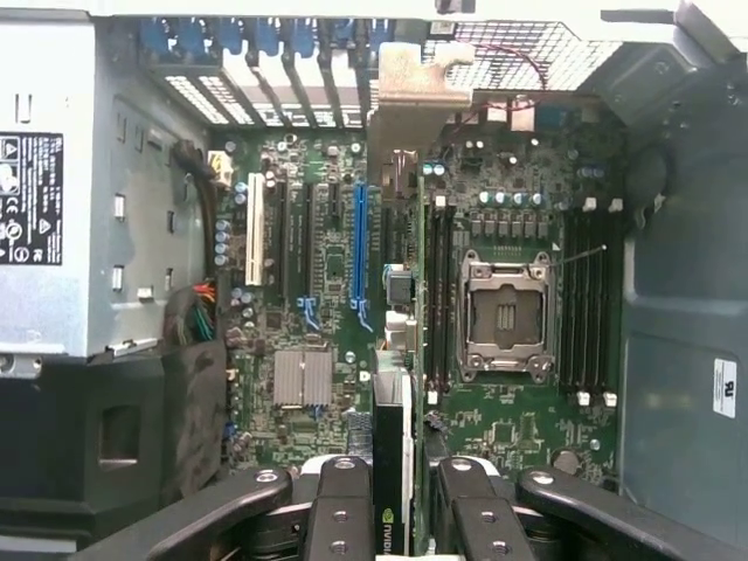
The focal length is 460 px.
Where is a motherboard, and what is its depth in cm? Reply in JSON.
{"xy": [482, 257], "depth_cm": 36.0}
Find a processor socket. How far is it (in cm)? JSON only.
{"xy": [505, 297], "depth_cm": 35.8}
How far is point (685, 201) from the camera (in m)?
0.29
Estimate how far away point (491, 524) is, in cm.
8.2
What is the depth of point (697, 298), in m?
0.28
